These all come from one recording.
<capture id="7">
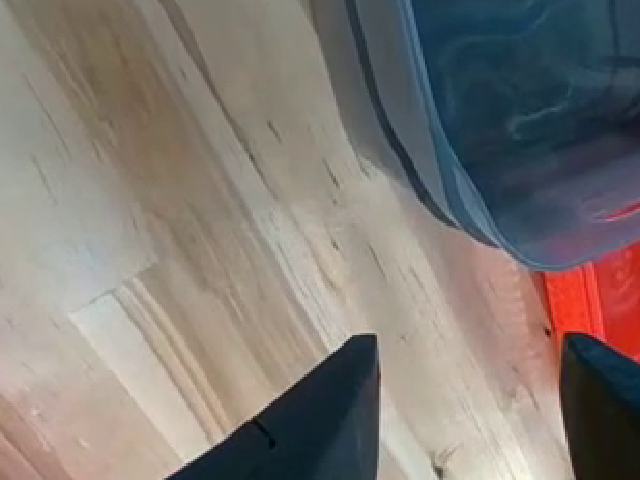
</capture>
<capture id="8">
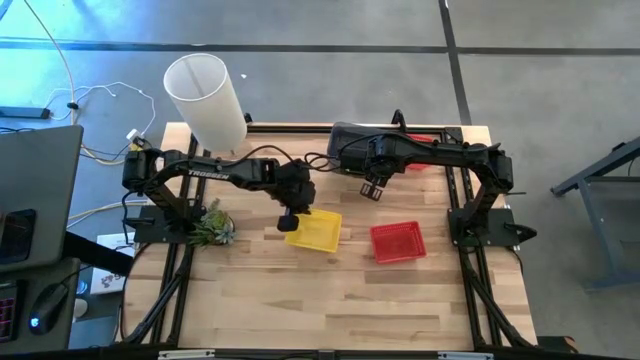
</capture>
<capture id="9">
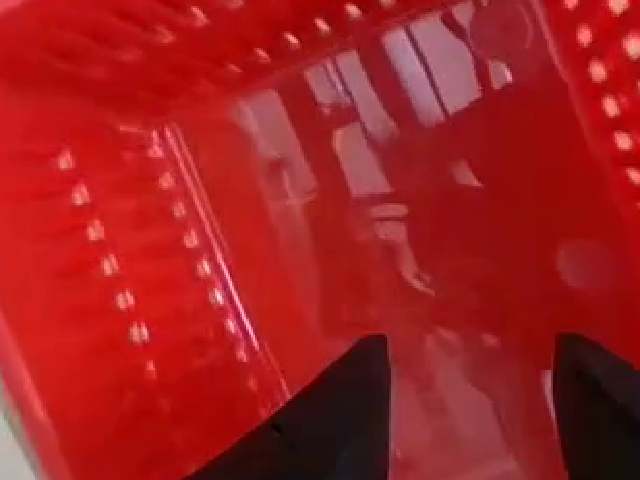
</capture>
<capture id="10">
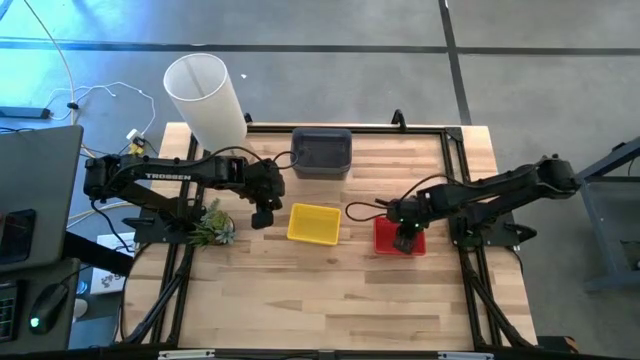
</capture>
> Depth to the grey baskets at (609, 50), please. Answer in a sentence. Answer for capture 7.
The range from the camera to the grey baskets at (609, 50) is 29.2 cm.
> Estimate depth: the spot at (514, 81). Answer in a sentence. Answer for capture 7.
The camera sees the spot at (514, 81) at a depth of 29.2 cm.
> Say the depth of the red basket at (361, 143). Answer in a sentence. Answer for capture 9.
From where the picture was taken, the red basket at (361, 143) is about 16.0 cm away.
